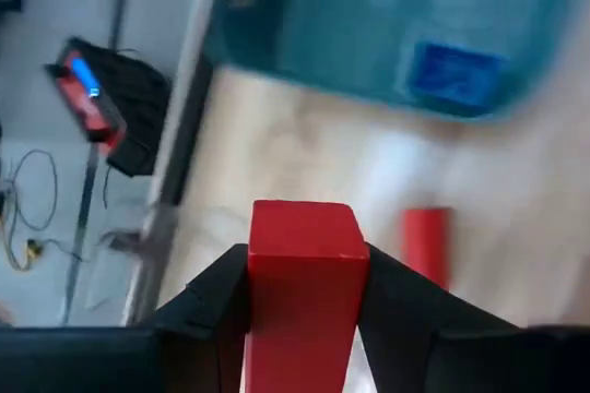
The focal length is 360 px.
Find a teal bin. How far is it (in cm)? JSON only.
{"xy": [375, 49], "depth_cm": 27.4}
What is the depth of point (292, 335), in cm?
9.5
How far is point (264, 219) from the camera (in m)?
0.10
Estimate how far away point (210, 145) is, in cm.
35.9
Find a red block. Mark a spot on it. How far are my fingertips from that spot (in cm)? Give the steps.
Where the fingertips would meet: at (301, 261), depth ≈ 11.0 cm
Red block: at (306, 286), depth ≈ 8.7 cm
Ahead = object depth - fingertip depth = 8.7 - 11.0 = -2.3 cm
Right of the fingertips ≈ -0.1 cm
Down from the fingertips ≈ 0.2 cm
Straight-line distance = √(ahead² + right² + down²) = √((-2.3)² + (-0.1)² + 0.2²) = 2.3 cm
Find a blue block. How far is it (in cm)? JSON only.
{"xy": [449, 74], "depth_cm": 23.3}
